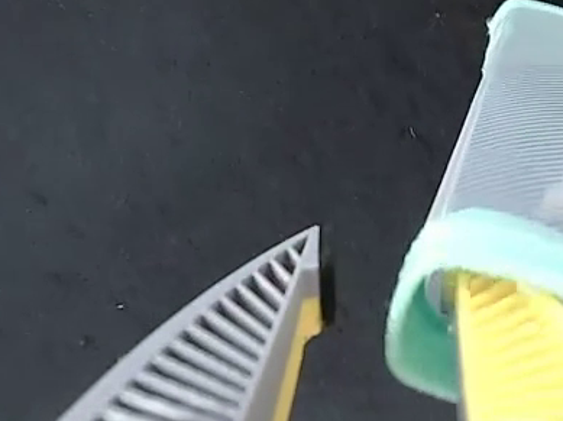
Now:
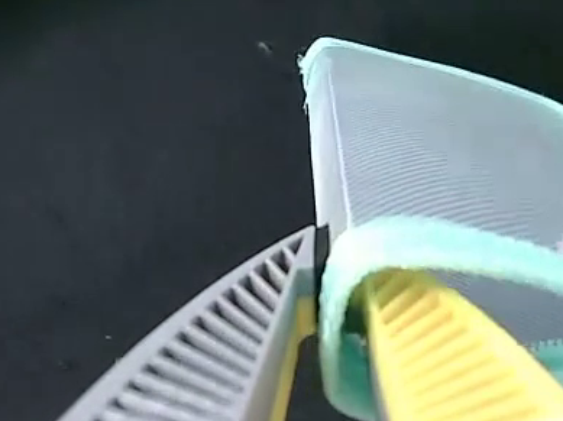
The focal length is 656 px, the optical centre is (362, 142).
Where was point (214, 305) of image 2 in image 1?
on the gripper
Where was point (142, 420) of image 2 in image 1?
on the gripper
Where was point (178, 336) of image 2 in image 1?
on the gripper
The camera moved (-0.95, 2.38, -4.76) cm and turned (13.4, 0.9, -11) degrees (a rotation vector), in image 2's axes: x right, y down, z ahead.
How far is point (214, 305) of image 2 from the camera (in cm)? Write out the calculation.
Same point in image 1: it moves with the camera, so can't triangulate
Depth ~ 10.1 cm
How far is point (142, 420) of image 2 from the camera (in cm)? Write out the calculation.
Same point in image 1: it moves with the camera, so can't triangulate
Depth ~ 7.9 cm
